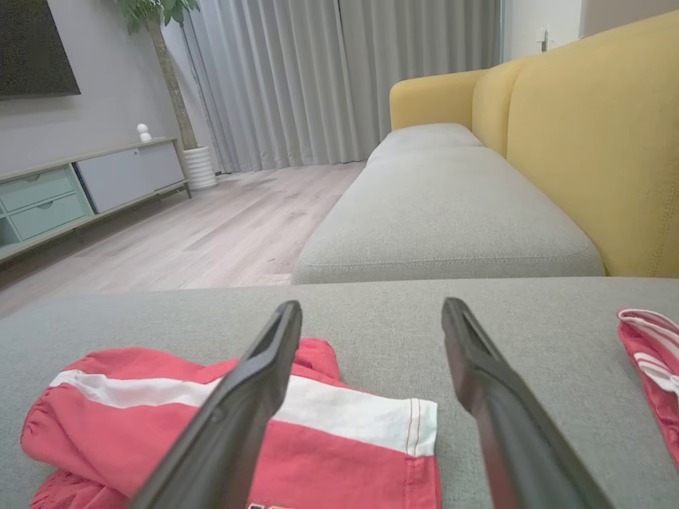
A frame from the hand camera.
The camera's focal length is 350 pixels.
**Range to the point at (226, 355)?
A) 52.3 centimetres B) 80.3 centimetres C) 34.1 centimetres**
C

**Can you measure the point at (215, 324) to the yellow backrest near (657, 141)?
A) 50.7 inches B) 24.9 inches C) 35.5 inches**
B

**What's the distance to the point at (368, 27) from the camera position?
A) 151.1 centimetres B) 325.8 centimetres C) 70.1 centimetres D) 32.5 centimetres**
B

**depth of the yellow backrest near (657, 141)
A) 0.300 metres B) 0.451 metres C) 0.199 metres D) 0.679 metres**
B

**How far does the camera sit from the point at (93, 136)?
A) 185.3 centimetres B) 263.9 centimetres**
B

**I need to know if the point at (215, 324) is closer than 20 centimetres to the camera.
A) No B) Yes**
A

